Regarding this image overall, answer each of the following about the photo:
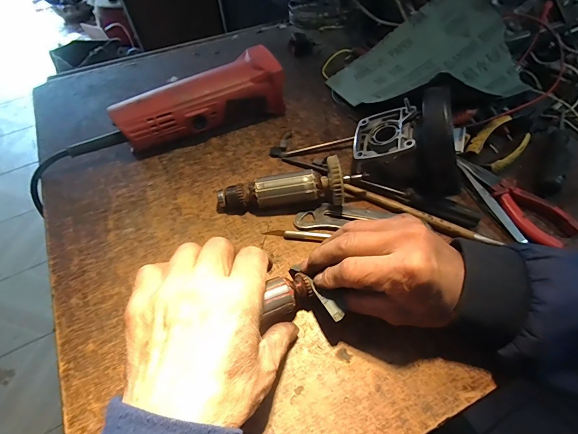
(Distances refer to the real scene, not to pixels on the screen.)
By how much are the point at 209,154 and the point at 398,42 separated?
0.316m

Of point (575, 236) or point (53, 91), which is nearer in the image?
point (575, 236)

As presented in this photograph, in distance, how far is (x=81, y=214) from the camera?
35.9cm

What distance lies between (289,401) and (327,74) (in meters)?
0.443

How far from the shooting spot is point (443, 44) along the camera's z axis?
0.470 meters

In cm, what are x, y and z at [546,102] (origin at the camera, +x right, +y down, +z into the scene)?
(34.5, -15.3, 44.1)

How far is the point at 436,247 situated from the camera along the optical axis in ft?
0.786

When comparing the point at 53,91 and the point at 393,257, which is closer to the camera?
the point at 393,257

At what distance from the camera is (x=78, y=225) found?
350 mm

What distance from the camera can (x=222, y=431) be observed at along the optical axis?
170mm

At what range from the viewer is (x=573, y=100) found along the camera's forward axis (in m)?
0.435

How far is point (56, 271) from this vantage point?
0.320 meters

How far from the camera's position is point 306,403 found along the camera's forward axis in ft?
0.815

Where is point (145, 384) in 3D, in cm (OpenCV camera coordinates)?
(-7.7, 9.0, 17.8)

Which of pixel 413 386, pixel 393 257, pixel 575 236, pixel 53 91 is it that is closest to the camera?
pixel 393 257

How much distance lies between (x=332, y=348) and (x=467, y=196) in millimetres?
230

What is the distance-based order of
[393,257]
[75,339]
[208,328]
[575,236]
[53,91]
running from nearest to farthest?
[208,328]
[393,257]
[75,339]
[575,236]
[53,91]

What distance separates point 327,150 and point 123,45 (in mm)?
2012

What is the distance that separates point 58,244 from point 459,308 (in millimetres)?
366

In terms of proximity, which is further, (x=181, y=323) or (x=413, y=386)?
(x=413, y=386)

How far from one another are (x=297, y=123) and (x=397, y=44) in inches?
7.68

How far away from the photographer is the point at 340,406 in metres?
0.246

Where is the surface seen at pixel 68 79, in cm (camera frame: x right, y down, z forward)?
(-32.4, -20.1, 51.8)
